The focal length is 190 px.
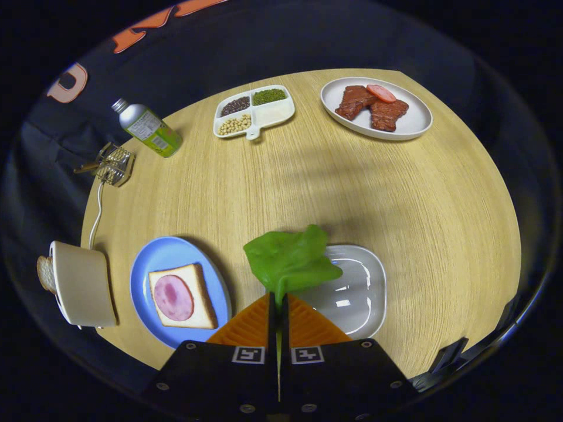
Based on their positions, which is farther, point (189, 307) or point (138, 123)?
point (138, 123)

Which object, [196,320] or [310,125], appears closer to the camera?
[196,320]

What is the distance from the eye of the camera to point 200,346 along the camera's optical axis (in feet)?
0.195

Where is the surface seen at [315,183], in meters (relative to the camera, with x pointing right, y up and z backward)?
(0.046, 0.043, -0.253)

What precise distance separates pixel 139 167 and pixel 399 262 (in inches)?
23.19

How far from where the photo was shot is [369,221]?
0.719ft

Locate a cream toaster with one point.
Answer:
[82,284]

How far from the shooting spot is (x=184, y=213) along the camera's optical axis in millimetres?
296

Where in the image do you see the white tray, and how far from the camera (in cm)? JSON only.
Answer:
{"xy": [362, 292], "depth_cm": 18.8}

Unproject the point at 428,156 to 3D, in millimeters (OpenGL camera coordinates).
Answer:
(223, 98, -219)

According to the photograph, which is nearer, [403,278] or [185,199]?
[403,278]

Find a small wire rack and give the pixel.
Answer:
(114, 164)

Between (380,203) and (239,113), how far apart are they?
321 millimetres

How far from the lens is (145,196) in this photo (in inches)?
13.51

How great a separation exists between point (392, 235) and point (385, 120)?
20.4 centimetres

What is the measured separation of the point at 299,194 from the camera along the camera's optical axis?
0.837ft

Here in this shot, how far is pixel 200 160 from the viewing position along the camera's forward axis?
32.8 cm

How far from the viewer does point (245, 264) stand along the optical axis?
0.790ft

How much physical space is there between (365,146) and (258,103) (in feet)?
0.774

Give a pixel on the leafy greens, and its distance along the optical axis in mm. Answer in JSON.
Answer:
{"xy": [289, 258], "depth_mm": 151}

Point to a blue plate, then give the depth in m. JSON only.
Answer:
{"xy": [156, 261], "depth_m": 0.259}

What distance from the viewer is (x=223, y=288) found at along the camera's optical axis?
0.202 metres
